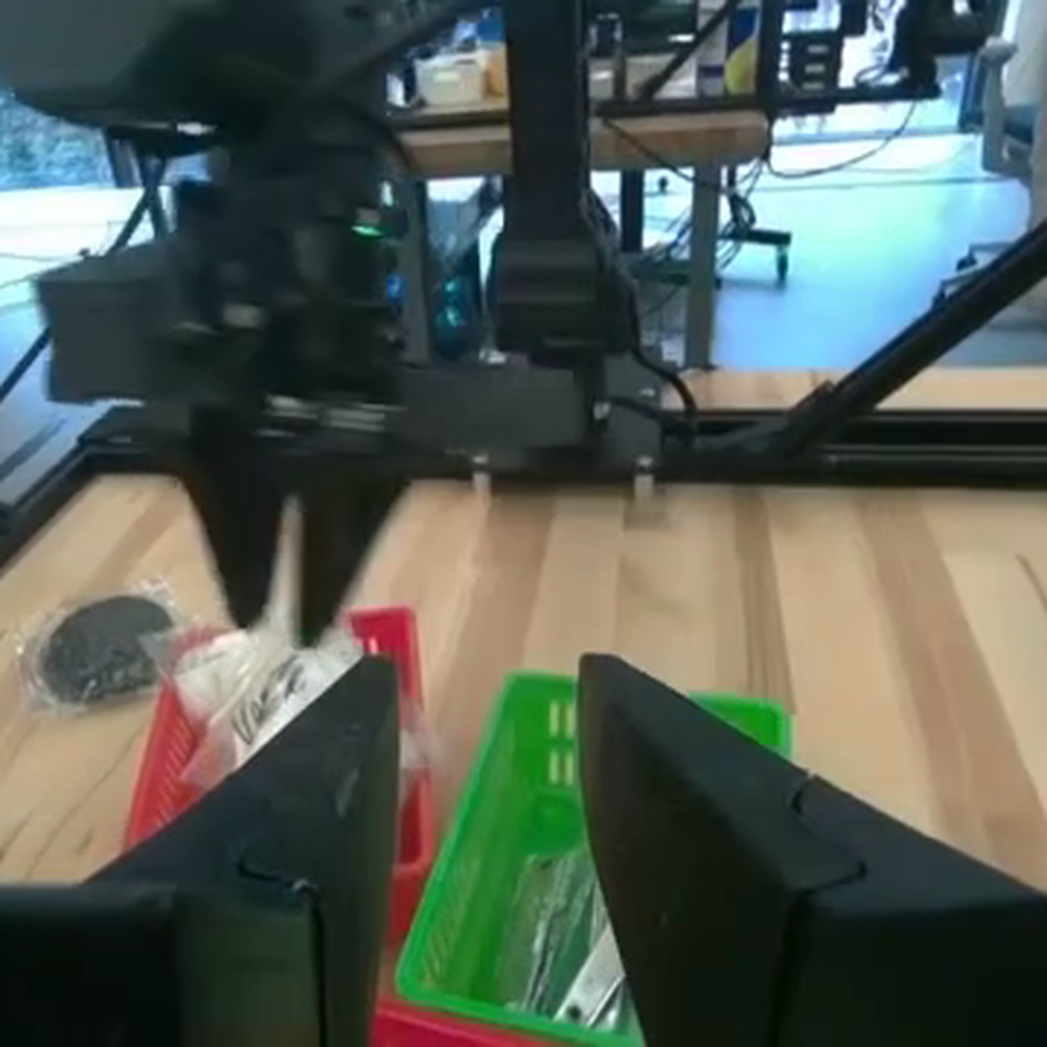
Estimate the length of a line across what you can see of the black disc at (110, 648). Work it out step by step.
True span ~ 6.7 cm
Edge pixels: (37, 668), (155, 636)
Apparent span = sqrt((155 - 37)**2 + (668 - 636)**2) = 122 px
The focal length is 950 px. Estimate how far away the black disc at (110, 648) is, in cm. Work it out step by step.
Distance = focal length * true span / apparent span = 950 * 6.7 / 122 = 52.2 cm
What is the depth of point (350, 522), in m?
0.30
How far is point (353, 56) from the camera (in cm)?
26.3
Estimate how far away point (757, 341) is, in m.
2.74
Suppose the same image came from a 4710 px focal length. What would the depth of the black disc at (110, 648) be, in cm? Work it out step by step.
Distance = focal length * true span / apparent span = 4710 * 6.7 / 122 = 258.7 cm
